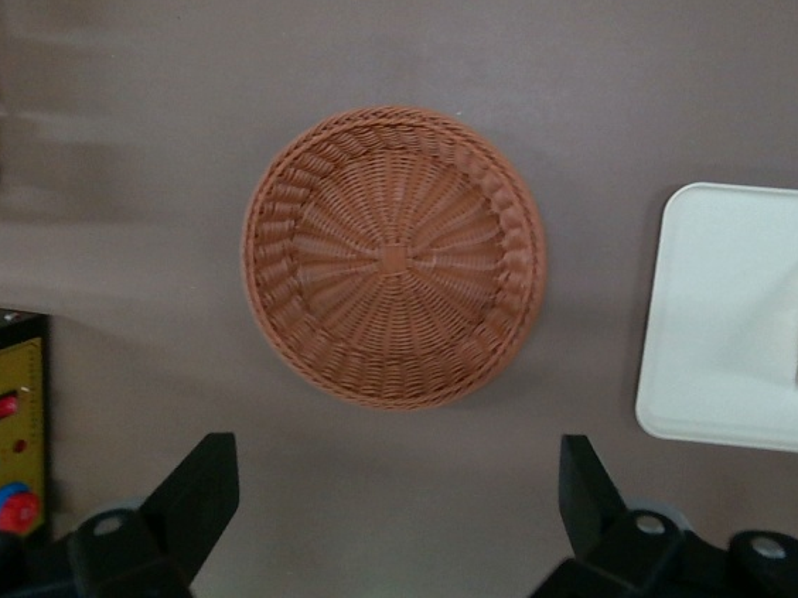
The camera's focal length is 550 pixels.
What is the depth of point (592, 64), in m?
0.53
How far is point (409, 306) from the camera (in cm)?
56.9
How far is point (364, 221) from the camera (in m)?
0.56
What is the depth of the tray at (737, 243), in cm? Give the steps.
Physical span ≈ 26.6 cm
Edges: (762, 446), (785, 190)
Span in the image = √((785 - 762)² + (446 - 190)²) = 257 px
Depth = focal length · physical span / span in the image = 550 · 26.6 / 257 = 56.9 cm
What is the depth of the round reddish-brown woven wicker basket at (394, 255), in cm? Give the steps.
Physical span ≈ 29.1 cm
Edges: (394, 106), (394, 409)
Span in the image = 409 - 106 = 303 px
Depth = focal length · physical span / span in the image = 550 · 29.1 / 303 = 52.8 cm
